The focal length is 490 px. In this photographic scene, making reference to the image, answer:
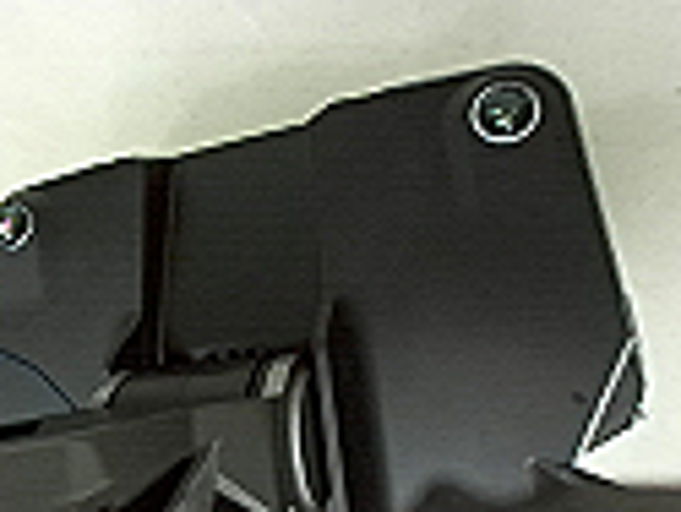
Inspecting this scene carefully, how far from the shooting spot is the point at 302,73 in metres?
0.784

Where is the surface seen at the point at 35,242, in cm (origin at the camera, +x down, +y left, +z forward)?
(-1.6, 34.7, 53.6)

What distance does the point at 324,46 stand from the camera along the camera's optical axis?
78.1 cm

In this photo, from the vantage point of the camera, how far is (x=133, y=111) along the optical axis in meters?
0.851

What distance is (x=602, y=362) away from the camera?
37.7cm

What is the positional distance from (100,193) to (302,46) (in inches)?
16.81

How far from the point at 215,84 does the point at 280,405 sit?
2.123ft

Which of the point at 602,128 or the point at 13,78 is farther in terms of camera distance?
the point at 13,78

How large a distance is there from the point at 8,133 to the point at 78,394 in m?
0.696

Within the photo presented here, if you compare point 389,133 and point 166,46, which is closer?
point 389,133

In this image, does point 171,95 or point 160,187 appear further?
point 171,95

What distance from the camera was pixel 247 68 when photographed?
809 mm

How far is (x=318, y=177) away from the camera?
0.451 meters

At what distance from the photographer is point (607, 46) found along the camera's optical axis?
68.4 centimetres

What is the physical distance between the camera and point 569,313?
15.31 inches

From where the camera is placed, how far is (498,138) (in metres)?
0.417

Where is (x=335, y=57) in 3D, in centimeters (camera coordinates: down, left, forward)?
(-31.3, 0.9, 77.4)

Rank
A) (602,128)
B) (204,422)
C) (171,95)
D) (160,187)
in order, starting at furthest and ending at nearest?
1. (171,95)
2. (602,128)
3. (160,187)
4. (204,422)

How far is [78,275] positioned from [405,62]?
1.782 feet

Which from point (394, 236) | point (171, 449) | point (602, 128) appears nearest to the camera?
point (171, 449)

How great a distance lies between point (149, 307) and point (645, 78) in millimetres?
678

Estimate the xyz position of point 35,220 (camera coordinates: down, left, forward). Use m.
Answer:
(-0.041, 0.350, 0.541)

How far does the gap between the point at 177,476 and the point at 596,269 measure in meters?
0.360
